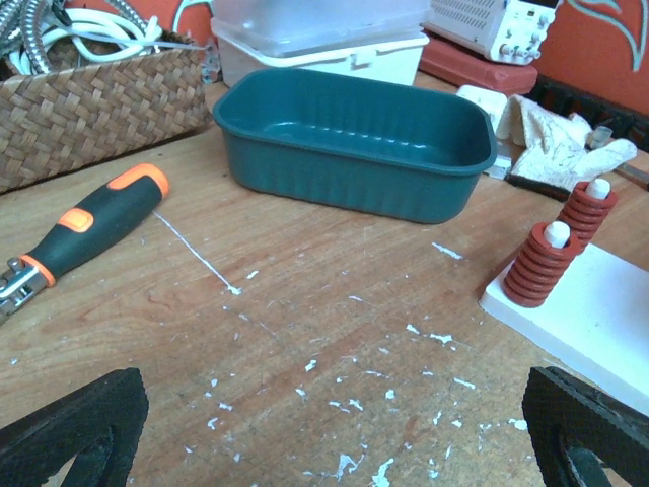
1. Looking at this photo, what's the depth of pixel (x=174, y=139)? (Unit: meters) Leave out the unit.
0.419
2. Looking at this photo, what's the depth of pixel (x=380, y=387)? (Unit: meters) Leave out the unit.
0.231
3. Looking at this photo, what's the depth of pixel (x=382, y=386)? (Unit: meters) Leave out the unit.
0.231
